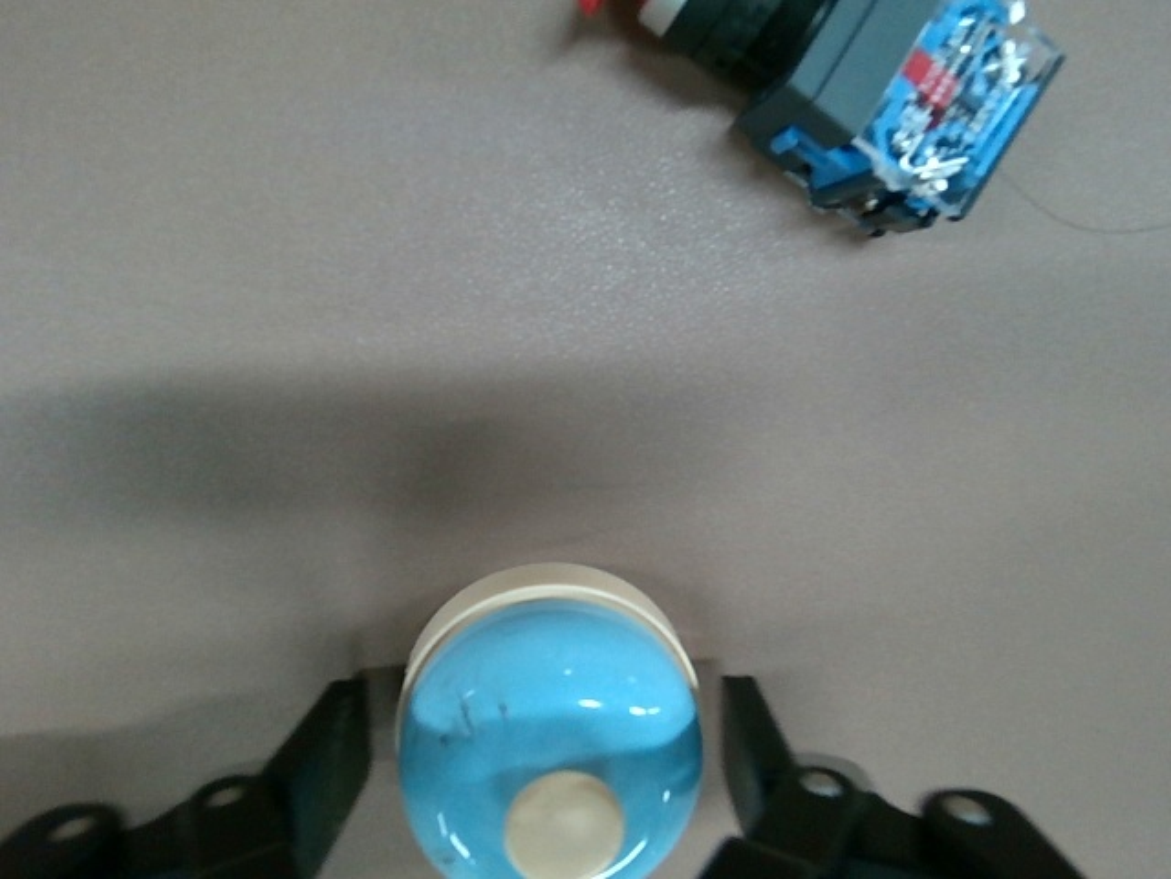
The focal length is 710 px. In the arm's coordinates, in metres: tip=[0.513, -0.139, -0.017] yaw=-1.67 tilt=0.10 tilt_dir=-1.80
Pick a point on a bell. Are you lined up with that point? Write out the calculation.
Bell: at (549, 731)
Spot straight below the gripper: (542, 700)
Error right in the image ≈ -0.001 m
Error up in the image ≈ 0.016 m (measured in the arm's xy plane; from this camera angle, the point appears below the landing spot)
Image right, in the arm's axes = (cos(yaw), sin(yaw)) = (cos(-1.67), sin(-1.67)) = (-0.099, -0.995)
Image up, in the arm's axes = (-sin(yaw), cos(yaw)) = (0.995, -0.099)
Move = error right × image right + error up × image up = -0.001 × (-0.099, -0.995) + 0.016 × (0.995, -0.099) = (0.016, -0.001) m
Goal = tip + move = (0.513, -0.139) + (0.016, -0.001) = (0.529, -0.140) m
Length of the move = √(0.016² + (-0.001)²) = 0.016 m
Lined up (within 0.02 m)? 0.016 < 0.02, so yes
